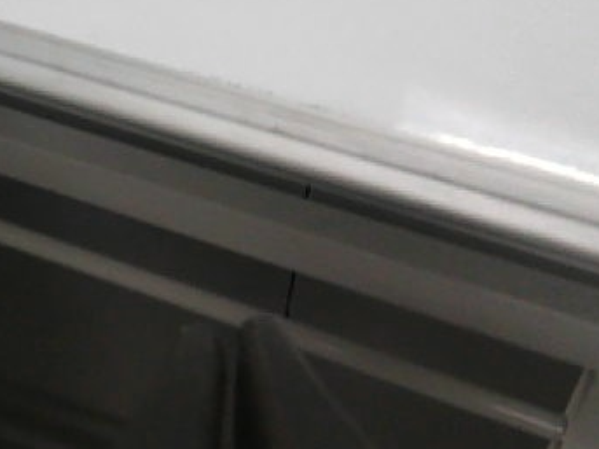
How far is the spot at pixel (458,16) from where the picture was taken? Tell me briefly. 0.237 m.
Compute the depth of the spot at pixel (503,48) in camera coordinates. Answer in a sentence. It's roughly 0.236 m from the lens.
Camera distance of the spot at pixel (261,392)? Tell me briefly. Depth: 0.094 m.
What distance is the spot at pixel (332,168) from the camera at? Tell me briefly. About 0.243 m from the camera.
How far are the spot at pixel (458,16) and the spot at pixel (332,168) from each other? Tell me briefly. roughly 0.055 m
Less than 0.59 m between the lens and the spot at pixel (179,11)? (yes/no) Yes.
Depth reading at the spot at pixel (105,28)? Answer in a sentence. It's about 0.258 m away.
